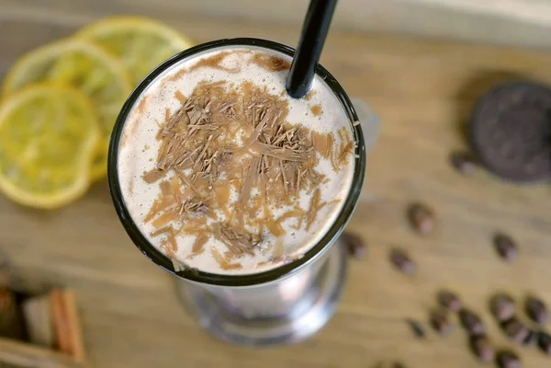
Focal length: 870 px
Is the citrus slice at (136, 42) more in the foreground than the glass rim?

No

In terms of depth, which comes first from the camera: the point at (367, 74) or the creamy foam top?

creamy foam top

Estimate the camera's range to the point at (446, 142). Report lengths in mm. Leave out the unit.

379

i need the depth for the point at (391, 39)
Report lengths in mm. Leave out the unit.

390

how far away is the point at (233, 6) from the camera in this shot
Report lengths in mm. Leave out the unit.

400

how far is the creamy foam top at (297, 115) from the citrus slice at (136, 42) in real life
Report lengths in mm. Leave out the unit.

138

